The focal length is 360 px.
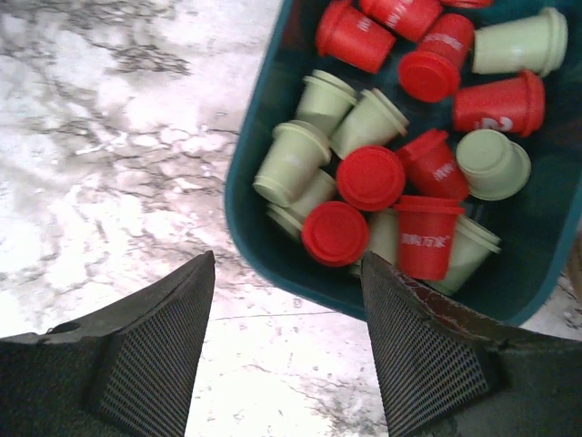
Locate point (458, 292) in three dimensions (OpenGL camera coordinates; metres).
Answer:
(0.095, -0.041, -0.203)

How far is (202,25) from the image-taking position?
267 millimetres

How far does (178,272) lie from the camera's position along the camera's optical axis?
117 mm

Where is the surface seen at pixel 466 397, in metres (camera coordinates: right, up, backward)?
(0.030, -0.031, -0.061)

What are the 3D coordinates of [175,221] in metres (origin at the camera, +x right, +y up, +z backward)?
(-0.086, -0.001, -0.264)

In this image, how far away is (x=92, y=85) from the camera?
0.282 meters

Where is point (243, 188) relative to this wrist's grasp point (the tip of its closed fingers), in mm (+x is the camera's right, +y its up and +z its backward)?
(-22, 36, -48)

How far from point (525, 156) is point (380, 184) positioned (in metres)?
0.081

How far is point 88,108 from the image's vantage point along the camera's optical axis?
0.282 m

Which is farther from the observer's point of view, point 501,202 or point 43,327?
point 43,327

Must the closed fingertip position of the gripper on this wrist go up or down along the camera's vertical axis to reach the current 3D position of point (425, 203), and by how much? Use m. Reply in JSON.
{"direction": "up", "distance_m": 0.027}

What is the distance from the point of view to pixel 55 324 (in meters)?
0.279

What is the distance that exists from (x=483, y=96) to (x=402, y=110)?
4.9cm

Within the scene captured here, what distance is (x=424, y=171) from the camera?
0.657ft

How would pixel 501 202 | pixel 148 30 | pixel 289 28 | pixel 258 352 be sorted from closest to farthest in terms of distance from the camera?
pixel 289 28, pixel 501 202, pixel 258 352, pixel 148 30

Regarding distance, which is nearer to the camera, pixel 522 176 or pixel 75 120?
pixel 522 176

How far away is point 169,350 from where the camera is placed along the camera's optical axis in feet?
0.310

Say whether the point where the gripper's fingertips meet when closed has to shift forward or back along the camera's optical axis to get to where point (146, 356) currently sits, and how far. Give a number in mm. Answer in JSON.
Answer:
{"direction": "back", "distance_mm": 68}

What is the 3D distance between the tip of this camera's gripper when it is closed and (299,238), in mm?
62

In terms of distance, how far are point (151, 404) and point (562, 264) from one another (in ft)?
0.562

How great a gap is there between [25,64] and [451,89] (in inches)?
13.06

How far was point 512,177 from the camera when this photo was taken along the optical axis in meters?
0.189

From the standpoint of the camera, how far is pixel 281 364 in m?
0.245

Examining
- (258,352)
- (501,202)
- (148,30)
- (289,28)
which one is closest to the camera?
(289,28)

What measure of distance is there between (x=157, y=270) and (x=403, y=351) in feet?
0.703

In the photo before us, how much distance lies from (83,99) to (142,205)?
0.102 meters

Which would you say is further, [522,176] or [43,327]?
[43,327]
